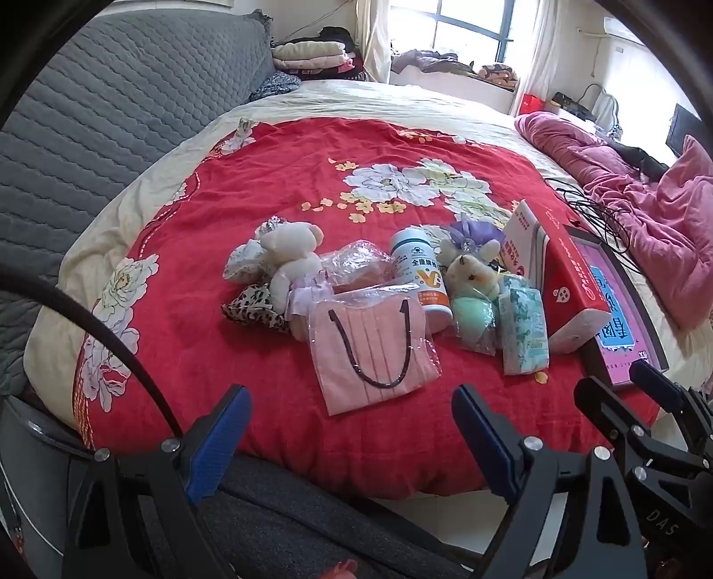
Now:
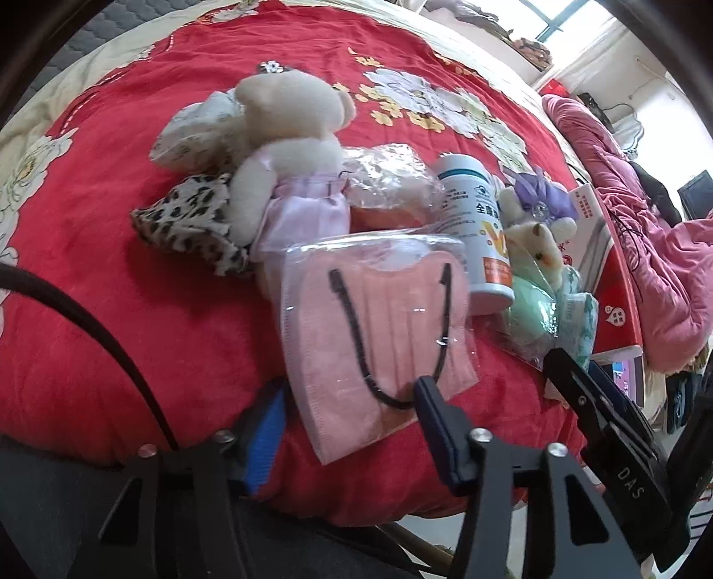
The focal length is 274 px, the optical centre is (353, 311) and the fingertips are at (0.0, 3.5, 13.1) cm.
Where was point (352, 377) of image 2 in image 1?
[343, 364]
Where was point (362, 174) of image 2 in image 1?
[333, 268]
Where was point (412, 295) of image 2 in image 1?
[379, 320]
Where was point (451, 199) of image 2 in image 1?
[398, 263]
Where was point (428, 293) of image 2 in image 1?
[391, 318]
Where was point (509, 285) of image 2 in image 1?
[442, 303]
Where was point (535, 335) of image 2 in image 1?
[480, 331]
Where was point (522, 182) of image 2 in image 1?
[451, 231]
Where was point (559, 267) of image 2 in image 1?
[491, 278]
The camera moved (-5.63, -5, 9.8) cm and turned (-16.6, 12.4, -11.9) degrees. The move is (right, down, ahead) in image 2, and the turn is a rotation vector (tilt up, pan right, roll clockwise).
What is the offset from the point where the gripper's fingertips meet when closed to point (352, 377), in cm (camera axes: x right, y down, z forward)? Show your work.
Same point in image 1: (343, 364)
Lens distortion: small
Corrected for the turn = (343, 364) rotated by (16.6, -12.4, 11.9) degrees = (280, 275)
Disparity in y = 275 - 377 = -102 px
Pixels from centre = 275 - 311 = -36 px
Depth = (focal length * move down - pixels from centre * move ahead) / disparity = (274 * (-5) - (-36) * 9.8) / (-102) = (-1370 - (-352.8)) / (-102) = -1017.2 / (-102) = 10.0 cm
Right of the camera = (x - centre x) * depth / focal length = (352 - 353) * 10.0 / 274 = 0.0 cm
Down from the camera = (y - centre y) * depth / focal length = (377 - 311) * 10.0 / 274 = 2.4 cm
Offset = (right, down, depth) - fingertips = (0.0, 2.4, 10.0) - (0.0, 3.5, 13.1) = (0.0, -1.1, -3.1) cm
If I closed now, would that point be between the fingertips? maybe
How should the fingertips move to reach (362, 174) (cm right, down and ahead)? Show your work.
Same point in image 1: (333, 268)
Lens distortion: small
Corrected for the turn = (333, 268) rotated by (16.6, -12.4, 11.9) degrees = (286, 166)
Disparity in x = 286 - 362 = -76 px
Pixels from centre = 286 - 353 = -67 px
Depth = (focal length * move right - pixels from centre * move ahead) / disparity = (274 * (-5.63) - (-67) * 9.8) / (-76) = (-1542.62 - (-656.6)) / (-76) = -886.02 / (-76) = 11.7 cm
Right of the camera: about 0.4 cm
Down from the camera: about -6.5 cm
Offset = (right, down, depth) - fingertips = (0.4, -6.5, 11.7) - (0.0, 3.5, 13.1) = (0.4, -10.0, -1.4) cm
If I closed now, would that point be between the fingertips? no
